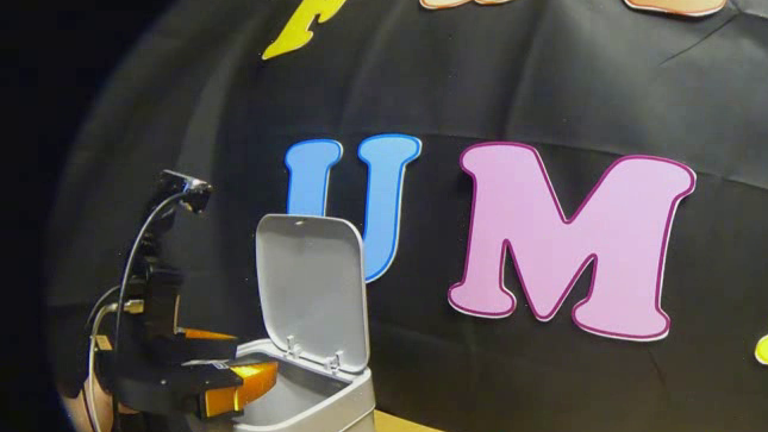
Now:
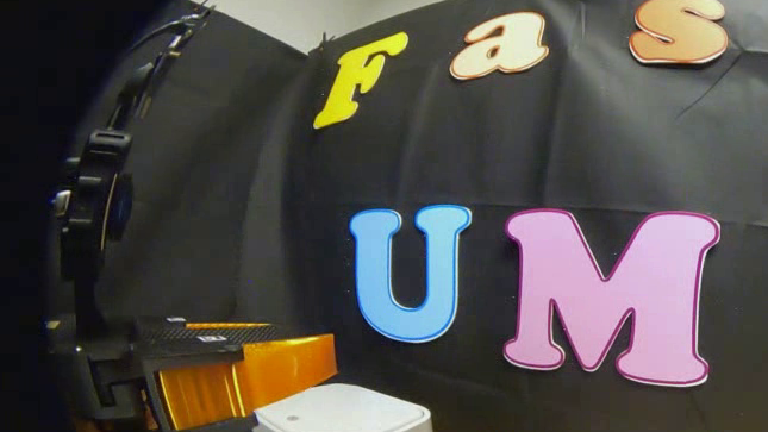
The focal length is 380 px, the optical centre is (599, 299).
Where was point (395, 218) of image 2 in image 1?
[336, 148]
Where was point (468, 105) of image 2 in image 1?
[434, 34]
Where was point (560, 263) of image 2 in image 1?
[518, 201]
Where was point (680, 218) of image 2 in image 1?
[655, 163]
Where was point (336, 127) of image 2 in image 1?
[285, 57]
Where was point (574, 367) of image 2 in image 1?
[526, 315]
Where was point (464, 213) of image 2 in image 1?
[414, 144]
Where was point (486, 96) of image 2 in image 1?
[455, 27]
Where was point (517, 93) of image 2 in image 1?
[490, 24]
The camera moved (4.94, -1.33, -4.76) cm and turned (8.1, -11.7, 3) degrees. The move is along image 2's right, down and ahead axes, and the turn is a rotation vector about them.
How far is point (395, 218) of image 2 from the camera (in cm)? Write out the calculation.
Match in image 1: (336, 148)
Lens distortion: too large to triangulate
Depth by eye: about 67.7 cm
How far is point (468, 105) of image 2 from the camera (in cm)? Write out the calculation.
Match in image 1: (434, 34)
Lens distortion: too large to triangulate
Depth by eye: about 64.5 cm
